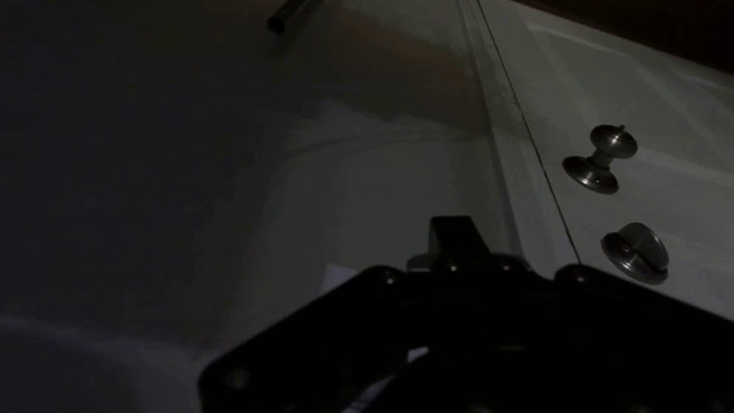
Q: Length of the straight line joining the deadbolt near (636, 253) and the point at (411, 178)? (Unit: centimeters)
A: roughly 23.3 centimeters
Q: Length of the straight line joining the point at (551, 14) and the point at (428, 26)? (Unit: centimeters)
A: roughly 71.7 centimeters
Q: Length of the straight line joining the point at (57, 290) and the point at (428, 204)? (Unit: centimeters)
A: roughly 27.4 centimeters
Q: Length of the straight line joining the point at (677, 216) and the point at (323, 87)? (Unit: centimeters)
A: roughly 46.0 centimeters
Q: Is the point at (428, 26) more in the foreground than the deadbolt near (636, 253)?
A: No
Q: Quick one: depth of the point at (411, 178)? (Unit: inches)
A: Approximately 16.7 inches.
